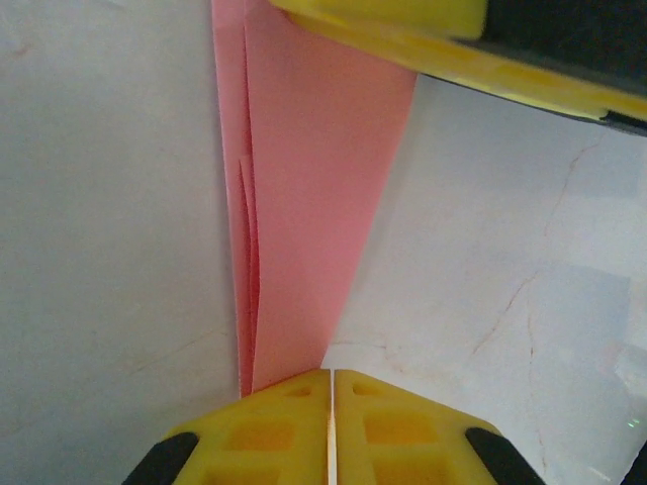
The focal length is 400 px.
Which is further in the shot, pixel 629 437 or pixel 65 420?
pixel 629 437

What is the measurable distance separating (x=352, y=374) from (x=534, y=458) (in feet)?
0.514

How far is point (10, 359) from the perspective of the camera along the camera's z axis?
0.058m

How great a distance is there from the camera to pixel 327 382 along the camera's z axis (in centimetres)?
8.2

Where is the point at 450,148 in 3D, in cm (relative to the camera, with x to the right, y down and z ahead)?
(3.4, -2.5, 10.7)

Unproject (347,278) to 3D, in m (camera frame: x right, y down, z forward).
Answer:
(0.005, 0.008, 0.092)

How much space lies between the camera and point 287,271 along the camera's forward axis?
8.2cm

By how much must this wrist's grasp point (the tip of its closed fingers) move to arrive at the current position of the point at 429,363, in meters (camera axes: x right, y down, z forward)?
(0.031, 0.002, 0.028)

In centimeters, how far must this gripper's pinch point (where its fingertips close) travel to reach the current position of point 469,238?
6.2

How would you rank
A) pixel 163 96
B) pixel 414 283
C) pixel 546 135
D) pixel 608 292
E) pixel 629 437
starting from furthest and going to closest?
pixel 629 437
pixel 608 292
pixel 546 135
pixel 414 283
pixel 163 96

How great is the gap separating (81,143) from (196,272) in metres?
0.028

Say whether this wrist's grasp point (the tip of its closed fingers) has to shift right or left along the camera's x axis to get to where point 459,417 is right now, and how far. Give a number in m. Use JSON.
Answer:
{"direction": "right", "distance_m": 0.022}

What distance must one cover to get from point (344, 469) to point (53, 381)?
47 mm

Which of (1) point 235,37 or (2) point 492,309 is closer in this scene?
(1) point 235,37

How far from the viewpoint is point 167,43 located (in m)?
0.063

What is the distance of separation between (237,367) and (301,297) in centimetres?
1.9

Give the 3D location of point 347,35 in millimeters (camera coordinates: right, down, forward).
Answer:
(4, -36, 68)

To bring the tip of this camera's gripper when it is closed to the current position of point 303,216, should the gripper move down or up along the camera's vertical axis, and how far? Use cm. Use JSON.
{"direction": "up", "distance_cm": 4.0}

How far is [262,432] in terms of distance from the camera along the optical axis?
71 mm

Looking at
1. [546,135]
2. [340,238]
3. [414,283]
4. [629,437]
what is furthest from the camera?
[629,437]

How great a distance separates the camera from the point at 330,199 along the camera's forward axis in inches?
3.34

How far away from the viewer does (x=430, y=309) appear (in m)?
0.116

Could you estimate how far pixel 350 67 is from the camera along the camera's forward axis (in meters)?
0.080

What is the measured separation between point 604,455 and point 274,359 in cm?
28.8

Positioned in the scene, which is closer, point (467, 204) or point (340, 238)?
point (340, 238)

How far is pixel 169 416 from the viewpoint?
0.246 ft

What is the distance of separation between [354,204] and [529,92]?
0.040 m
